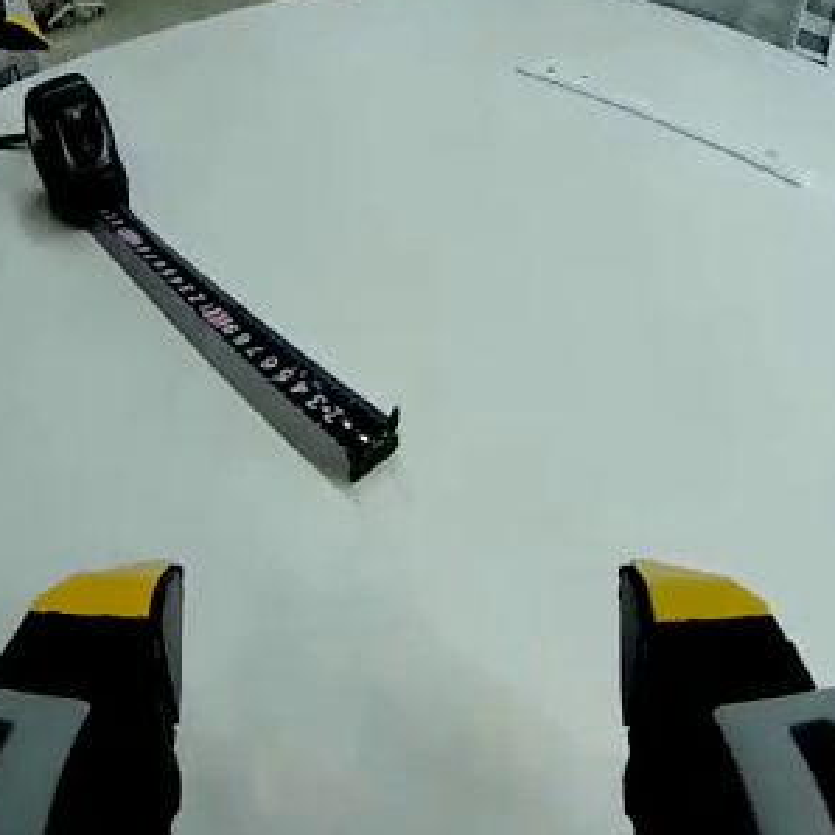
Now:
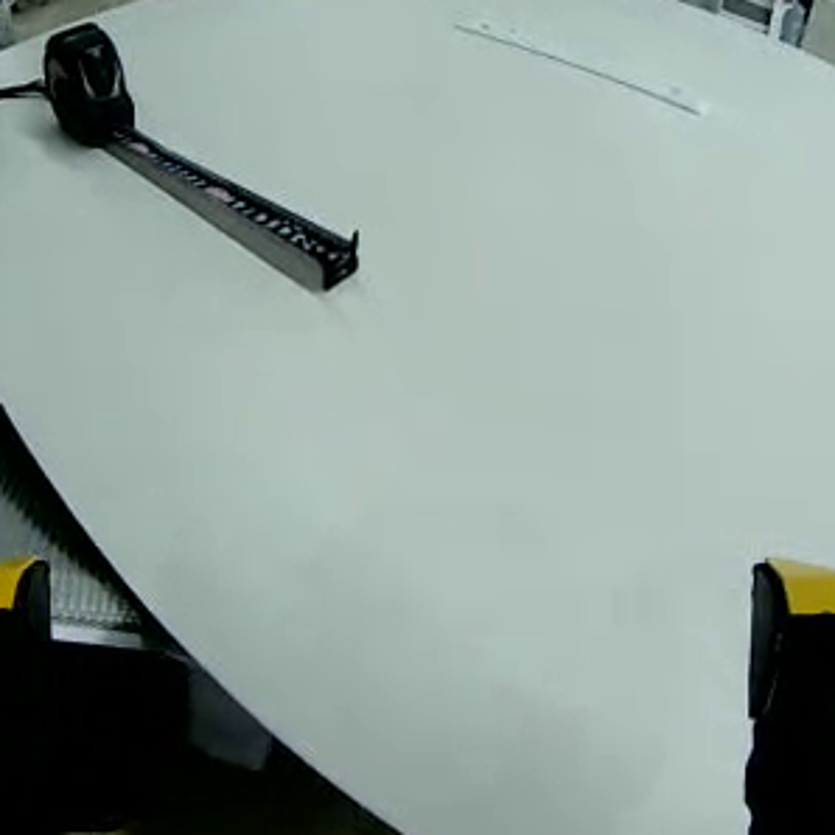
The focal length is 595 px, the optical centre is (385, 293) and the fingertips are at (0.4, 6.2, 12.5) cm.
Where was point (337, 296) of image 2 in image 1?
[366, 486]
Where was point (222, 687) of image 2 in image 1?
out of view
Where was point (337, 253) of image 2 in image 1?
[370, 433]
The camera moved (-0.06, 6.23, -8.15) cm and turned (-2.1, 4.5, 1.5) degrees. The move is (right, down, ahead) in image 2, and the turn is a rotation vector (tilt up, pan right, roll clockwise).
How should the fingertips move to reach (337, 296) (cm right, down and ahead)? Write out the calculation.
Match in image 1: (366, 486)
Lens distortion: small
Corrected for the turn = (366, 486) rotated by (2.1, -4.5, -1.5) degrees = (324, 464)
Parallax in y = 464 − 296 = 168 px
Pixels from centre = 464 − 293 = 171 px
Depth = (focal length × move down − pixels from centre × move ahead) ÷ parallax = (595 × 6.23 − 171 × (-8.15)) ÷ 168 = (3706.85 − (-1393.65)) ÷ 168 = 5100.5 ÷ 168 = 30.4 cm
Right of the camera = (x − centre x) × depth ÷ focal length = (337 − 385) × 30.4 ÷ 595 = -2.5 cm
Down from the camera = (y − centre y) × depth ÷ focal length = (296 − 293) × 30.4 ÷ 595 = 0.2 cm
From the fingertips = (right, down, depth) − fingertips = (-2.5, 0.2, 30.4) − (0.4, 6.2, 12.5) = (-2.9, -6.0, 17.9) cm
Would the fingertips close on that exact spot? no
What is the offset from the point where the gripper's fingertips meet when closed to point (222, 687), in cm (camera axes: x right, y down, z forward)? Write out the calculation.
Match in image 1: out of view, so can't triangulate
Depth ≈ 15.9 cm
Right of the camera ≈ -5.4 cm
Down from the camera ≈ 13.0 cm
From the fingertips = (right, down, depth) − fingertips = (-5.4, 13.0, 15.9) − (0.4, 6.2, 12.5) = (-5.8, 6.8, 3.4) cm
Would the fingertips close on that exact spot? no
